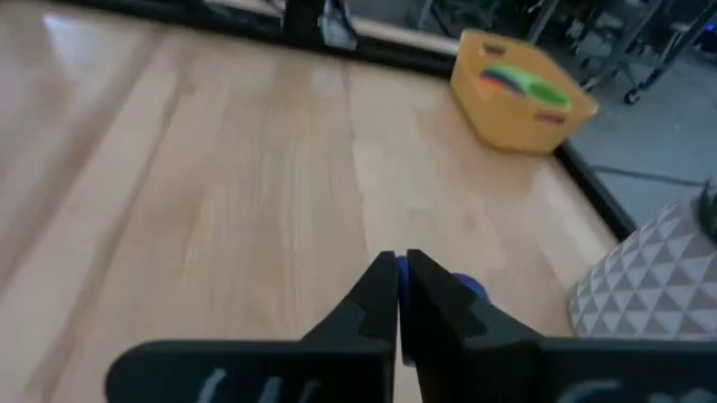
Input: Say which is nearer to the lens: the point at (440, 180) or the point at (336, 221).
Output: Closer: the point at (336, 221)
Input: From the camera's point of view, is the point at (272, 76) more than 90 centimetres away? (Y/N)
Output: N.
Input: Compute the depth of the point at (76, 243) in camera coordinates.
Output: Around 24.7 centimetres.
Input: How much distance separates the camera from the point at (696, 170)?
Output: It's about 266.0 centimetres away.
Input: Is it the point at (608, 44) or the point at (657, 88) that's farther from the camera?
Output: My answer is the point at (657, 88).
